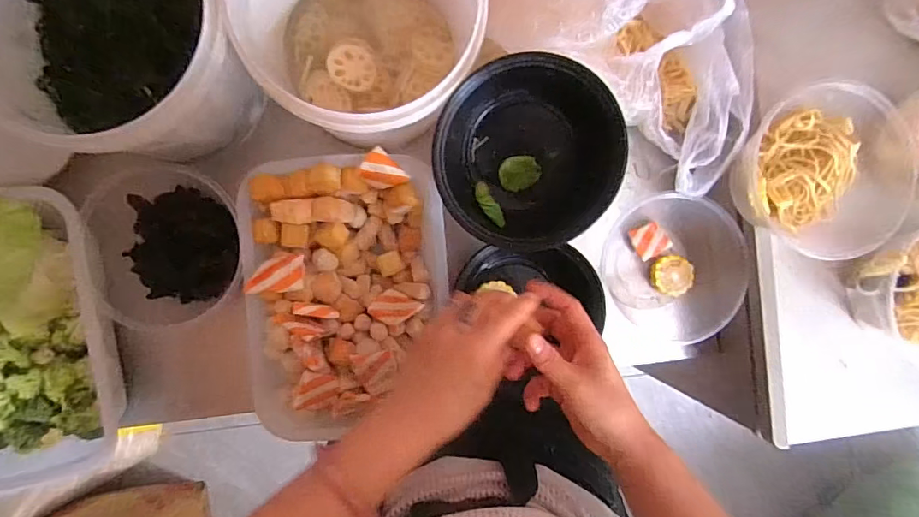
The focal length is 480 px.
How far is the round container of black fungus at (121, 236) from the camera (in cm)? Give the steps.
Edge pixels: (157, 164), (157, 328)
True size ≈ 17.9 cm
Size in pixels = 328 − 164 = 164 px
Depth = focal length × true size / size in pixels = 480 × 17.9 / 164 = 52.4 cm
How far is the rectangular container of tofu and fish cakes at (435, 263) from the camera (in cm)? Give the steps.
Edge pixels: (332, 154), (332, 440)
True size ≈ 30.9 cm
Size in pixels = 440 − 154 = 286 px
Depth = focal length × true size / size in pixels = 480 × 30.9 / 286 = 51.9 cm
